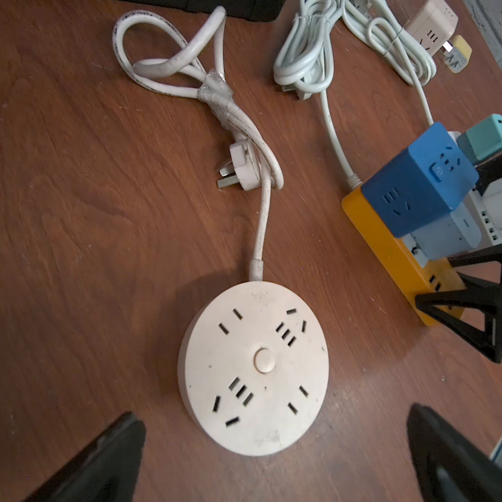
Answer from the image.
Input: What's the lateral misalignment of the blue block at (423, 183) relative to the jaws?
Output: Estimate: 11.3 centimetres to the right.
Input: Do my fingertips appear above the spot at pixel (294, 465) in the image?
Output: Yes.
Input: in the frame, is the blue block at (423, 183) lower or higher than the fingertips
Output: In the frame, the blue block at (423, 183) appears higher than the fingertips.
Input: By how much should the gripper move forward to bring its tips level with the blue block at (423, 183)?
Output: Still 16.0 centimetres.
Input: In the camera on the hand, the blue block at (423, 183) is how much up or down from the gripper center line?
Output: 3.6 centimetres up in the wrist view.
